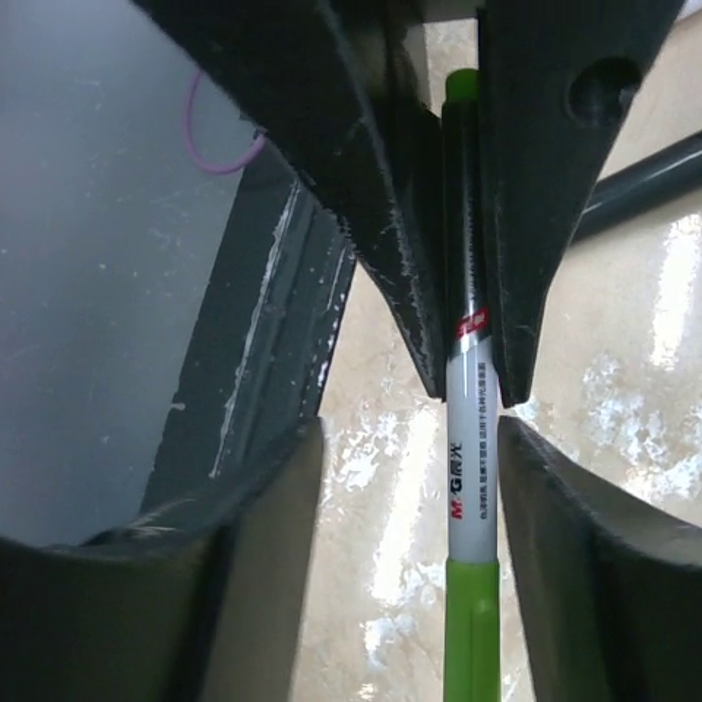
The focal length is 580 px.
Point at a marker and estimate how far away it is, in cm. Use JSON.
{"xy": [473, 613], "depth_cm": 11.2}
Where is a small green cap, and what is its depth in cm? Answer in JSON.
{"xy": [459, 81], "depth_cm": 11.1}
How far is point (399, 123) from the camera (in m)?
0.083
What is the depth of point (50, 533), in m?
0.426
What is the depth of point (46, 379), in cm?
45.5
